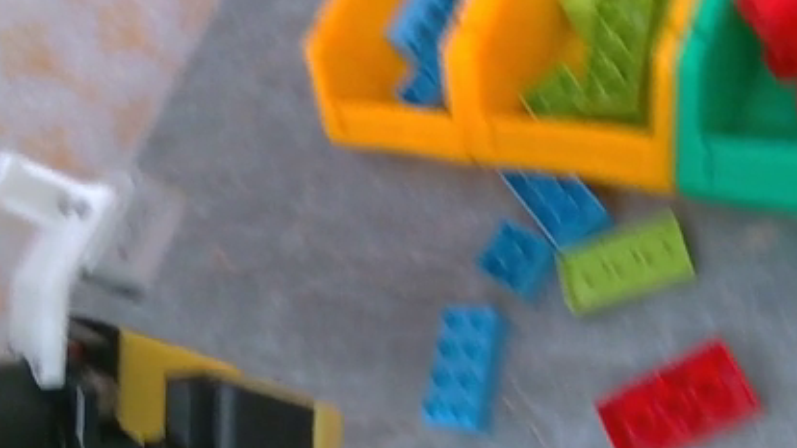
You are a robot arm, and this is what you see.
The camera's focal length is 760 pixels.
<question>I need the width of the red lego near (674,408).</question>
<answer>0.032 metres.</answer>
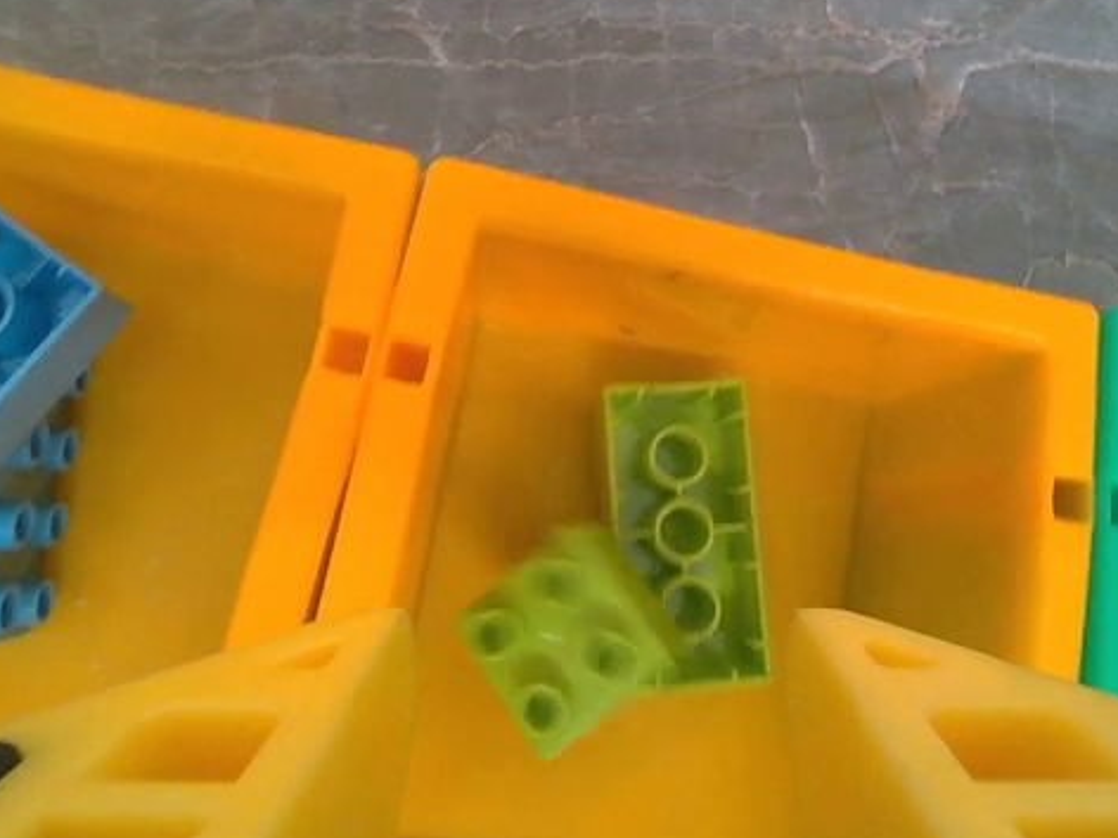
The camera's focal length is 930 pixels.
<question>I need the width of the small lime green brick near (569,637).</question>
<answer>0.034 metres.</answer>
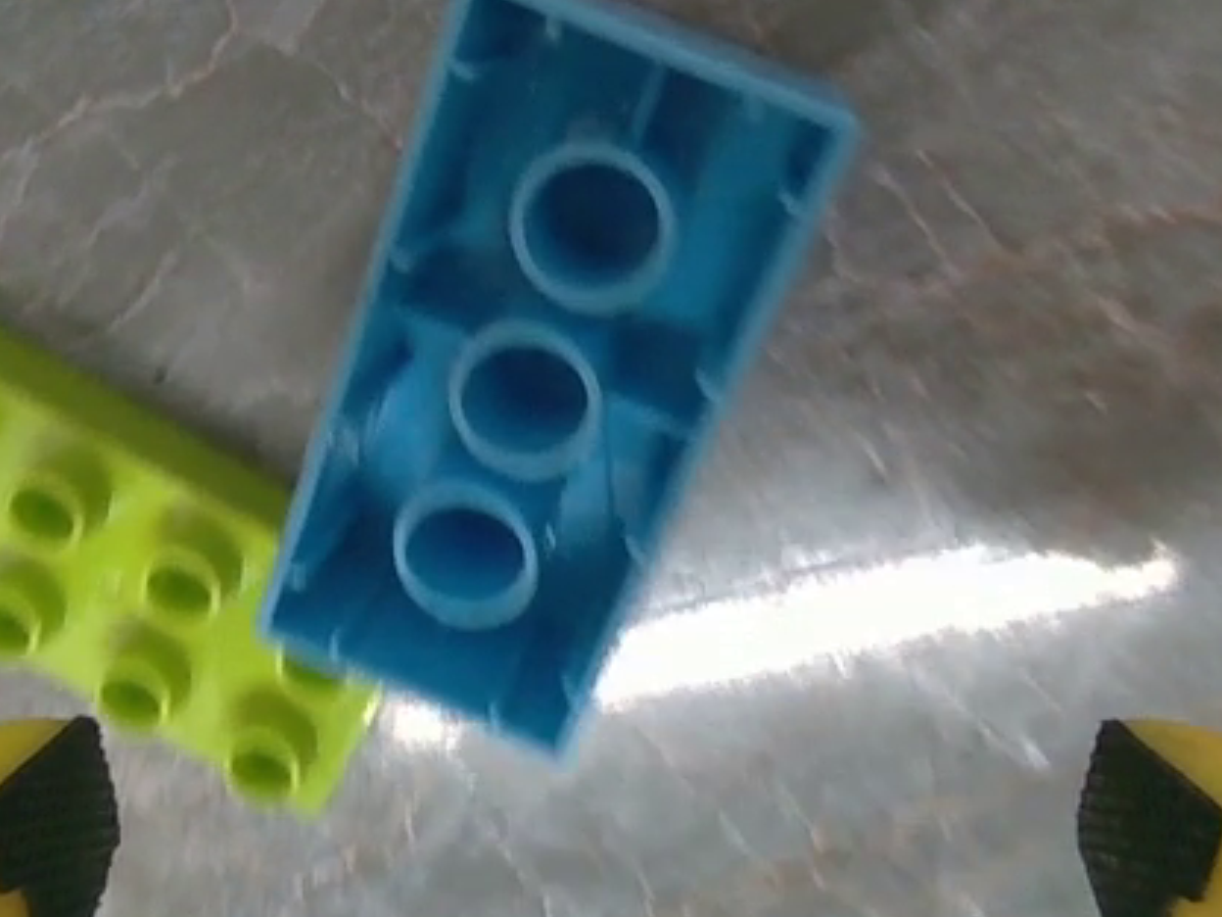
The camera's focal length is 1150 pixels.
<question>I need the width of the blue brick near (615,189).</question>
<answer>0.030 metres.</answer>
